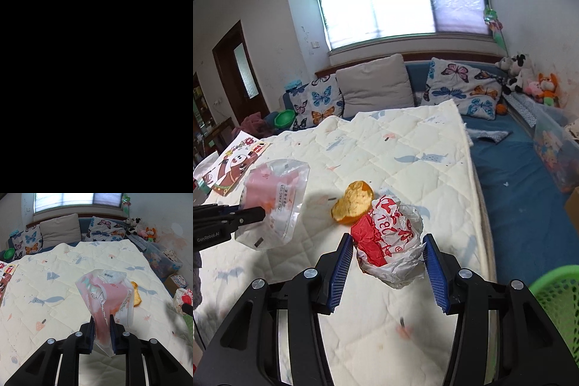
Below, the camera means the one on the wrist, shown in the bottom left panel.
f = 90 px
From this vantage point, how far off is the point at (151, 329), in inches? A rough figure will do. 7 inches
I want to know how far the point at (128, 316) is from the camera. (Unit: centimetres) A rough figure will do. 14 centimetres
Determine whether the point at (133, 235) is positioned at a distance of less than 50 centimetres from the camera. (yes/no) no
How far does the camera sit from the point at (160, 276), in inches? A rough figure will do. 31 inches
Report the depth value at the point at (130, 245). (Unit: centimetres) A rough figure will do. 42 centimetres
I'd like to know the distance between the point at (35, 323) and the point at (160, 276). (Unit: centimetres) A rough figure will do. 105 centimetres
